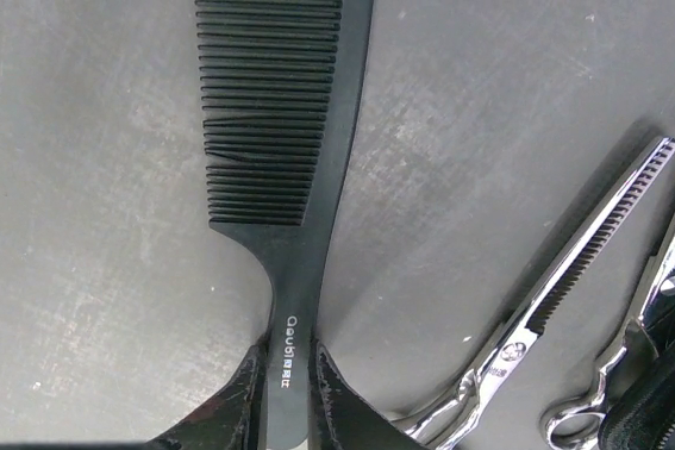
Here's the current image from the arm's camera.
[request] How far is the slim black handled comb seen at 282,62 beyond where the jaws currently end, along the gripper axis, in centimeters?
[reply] 2.3
